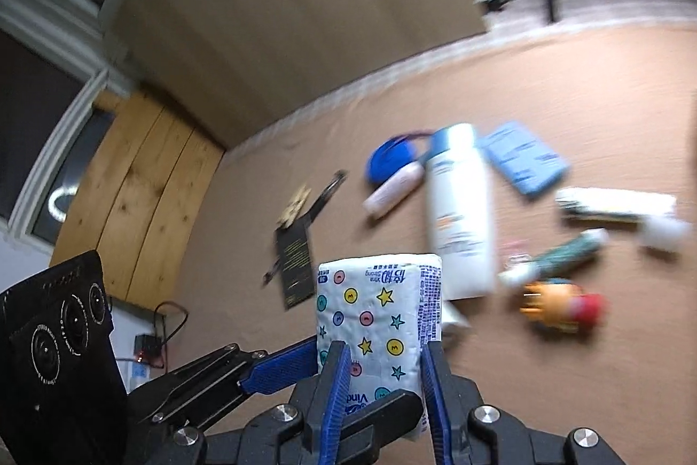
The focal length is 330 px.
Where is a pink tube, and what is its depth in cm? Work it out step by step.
Pixel: (391, 195)
Edges: (366, 214), (423, 166)
Span in pixels = √((423 - 366)² + (214 - 166)²) = 75 px
Real span ≈ 6.6 cm
Depth = focal length × real span / span in pixels = 330 × 6.6 / 75 = 29.0 cm
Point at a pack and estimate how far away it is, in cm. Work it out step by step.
Pixel: (378, 318)
Edges: (316, 334), (442, 332)
Span in pixels = √((442 - 316)² + (334 - 332)²) = 126 px
Real span ≈ 5.7 cm
Depth = focal length × real span / span in pixels = 330 × 5.7 / 126 = 14.9 cm
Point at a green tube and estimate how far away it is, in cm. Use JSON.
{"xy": [560, 259], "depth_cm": 18.3}
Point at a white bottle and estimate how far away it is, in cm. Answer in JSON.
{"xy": [461, 211], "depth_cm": 22.4}
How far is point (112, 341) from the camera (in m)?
0.446
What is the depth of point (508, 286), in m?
0.199
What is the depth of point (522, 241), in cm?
21.8
